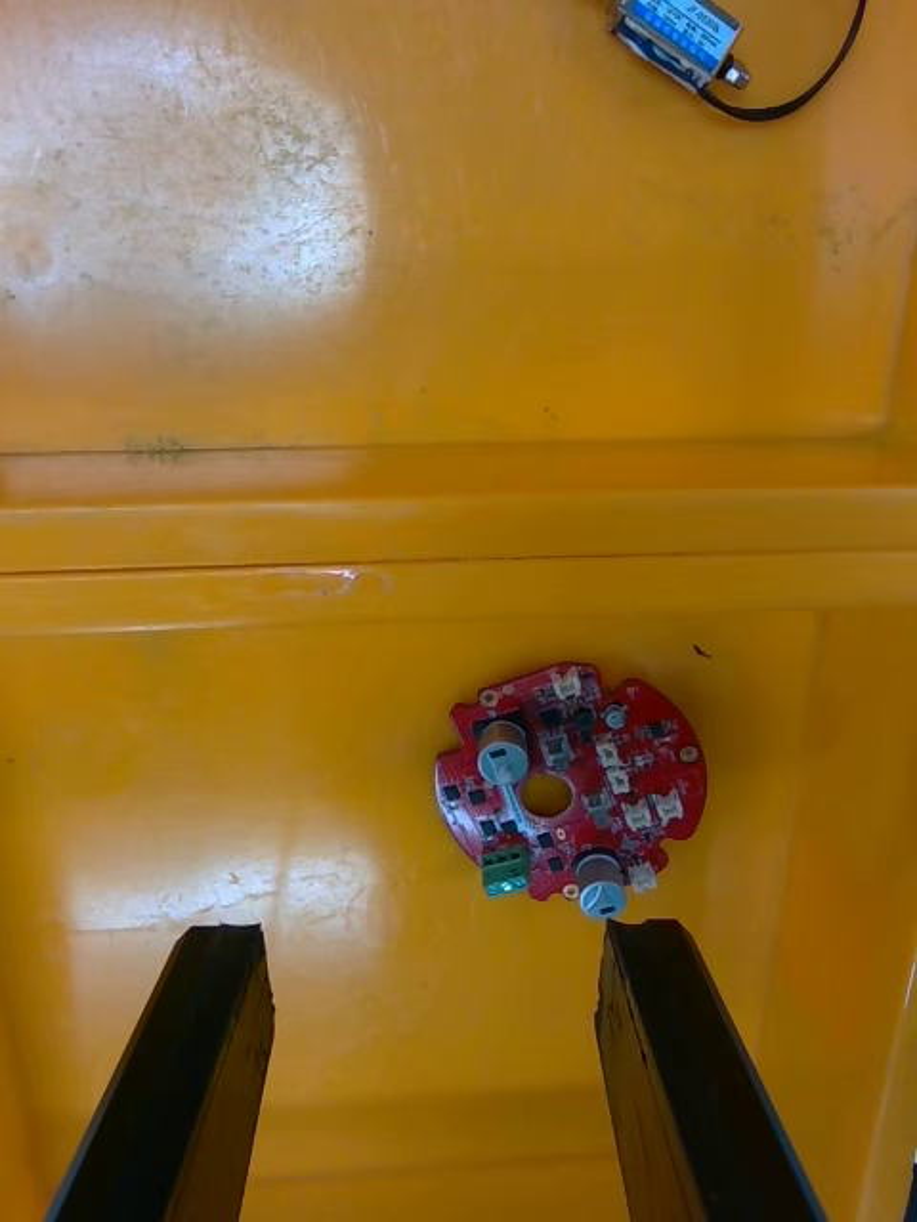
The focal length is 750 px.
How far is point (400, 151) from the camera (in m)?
0.206
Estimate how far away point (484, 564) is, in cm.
17.5
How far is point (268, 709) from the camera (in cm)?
25.2
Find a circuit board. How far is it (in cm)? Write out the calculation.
Location: (629, 770)
Endpoints: (438, 795), (704, 765)
Size in the image = √((704 − 438)² + (795 − 765)²) = 268 px
Physical size ≈ 9.1 cm
Distance from the camera = focal length × physical size ÷ size in the image = 750 × 9.1 ÷ 268 = 25.5 cm
